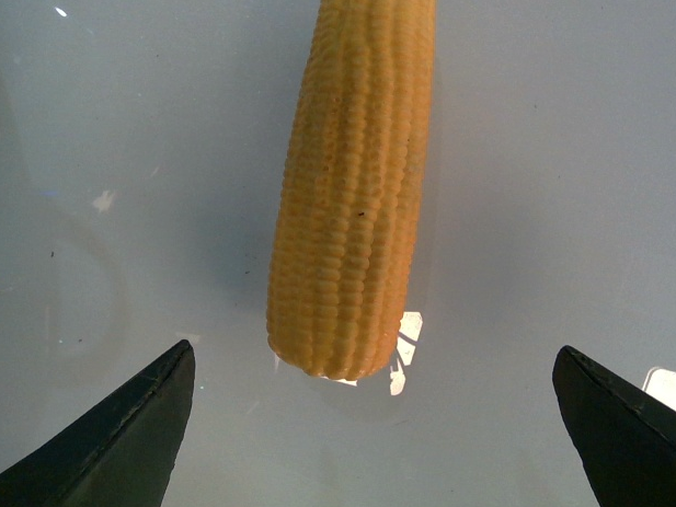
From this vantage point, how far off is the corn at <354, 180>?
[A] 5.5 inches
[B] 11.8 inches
[A] 5.5 inches
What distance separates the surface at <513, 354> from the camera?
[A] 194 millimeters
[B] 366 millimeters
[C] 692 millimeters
[A] 194 millimeters
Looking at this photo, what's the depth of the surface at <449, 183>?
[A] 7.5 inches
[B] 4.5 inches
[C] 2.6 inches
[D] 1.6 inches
[A] 7.5 inches
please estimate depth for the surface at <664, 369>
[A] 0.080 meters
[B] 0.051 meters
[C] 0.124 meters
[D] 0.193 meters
[D] 0.193 meters
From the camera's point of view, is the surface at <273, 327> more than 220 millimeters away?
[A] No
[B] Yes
[A] No
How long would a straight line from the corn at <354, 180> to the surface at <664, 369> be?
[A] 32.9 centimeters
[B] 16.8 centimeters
[B] 16.8 centimeters
